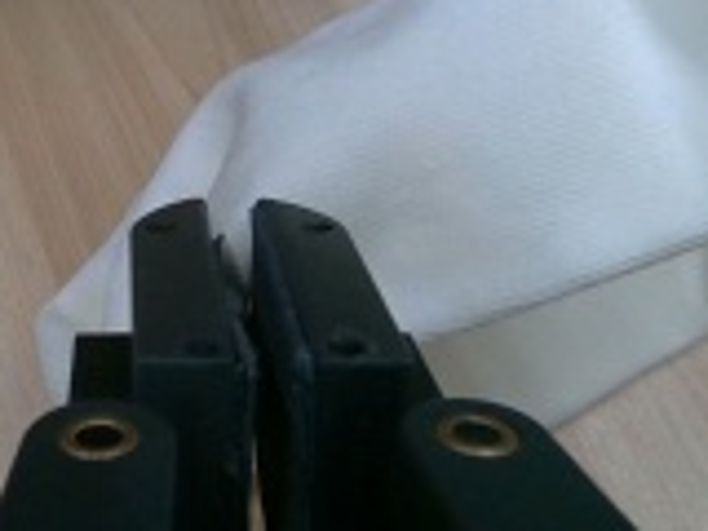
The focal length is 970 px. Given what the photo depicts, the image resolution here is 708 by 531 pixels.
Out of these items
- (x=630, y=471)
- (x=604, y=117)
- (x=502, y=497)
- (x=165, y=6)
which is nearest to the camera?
(x=502, y=497)

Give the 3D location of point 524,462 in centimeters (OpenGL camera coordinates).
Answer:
(1.1, -1.3, -6.8)

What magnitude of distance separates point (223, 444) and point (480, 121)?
4.2 cm

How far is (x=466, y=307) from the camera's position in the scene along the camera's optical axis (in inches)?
3.80

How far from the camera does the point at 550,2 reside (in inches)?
4.02

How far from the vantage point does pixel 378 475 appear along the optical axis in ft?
0.244

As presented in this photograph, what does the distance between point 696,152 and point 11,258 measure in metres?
0.119

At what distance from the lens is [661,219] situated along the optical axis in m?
0.097

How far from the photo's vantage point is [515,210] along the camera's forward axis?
0.316ft

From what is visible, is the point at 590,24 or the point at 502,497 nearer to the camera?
the point at 502,497

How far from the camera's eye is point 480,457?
6.7 cm

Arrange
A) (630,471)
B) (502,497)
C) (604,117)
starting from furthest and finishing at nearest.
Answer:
(630,471) > (604,117) > (502,497)

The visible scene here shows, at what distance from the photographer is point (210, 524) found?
0.246ft

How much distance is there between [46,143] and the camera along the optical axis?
18.2 centimetres

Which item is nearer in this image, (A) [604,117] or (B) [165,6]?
(A) [604,117]

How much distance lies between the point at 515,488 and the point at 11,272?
0.416 feet

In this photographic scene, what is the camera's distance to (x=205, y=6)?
20.3 cm

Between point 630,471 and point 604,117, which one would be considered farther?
point 630,471

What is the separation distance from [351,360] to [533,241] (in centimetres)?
3.1

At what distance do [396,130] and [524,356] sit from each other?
85 millimetres

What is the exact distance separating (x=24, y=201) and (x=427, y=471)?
0.131 metres

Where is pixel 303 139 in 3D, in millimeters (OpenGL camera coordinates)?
(-5, 12, -96)

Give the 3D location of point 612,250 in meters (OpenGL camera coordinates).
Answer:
(0.023, 0.002, -0.097)
